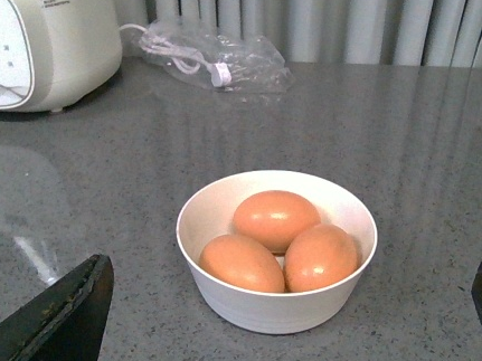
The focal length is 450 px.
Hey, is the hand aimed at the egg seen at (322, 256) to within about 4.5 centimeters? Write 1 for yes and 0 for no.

0

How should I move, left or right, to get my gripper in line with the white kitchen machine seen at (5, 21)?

left

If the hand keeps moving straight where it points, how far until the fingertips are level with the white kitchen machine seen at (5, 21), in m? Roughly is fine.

0.37 meters

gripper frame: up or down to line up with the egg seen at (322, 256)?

down

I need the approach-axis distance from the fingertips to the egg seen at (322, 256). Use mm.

114 millimeters

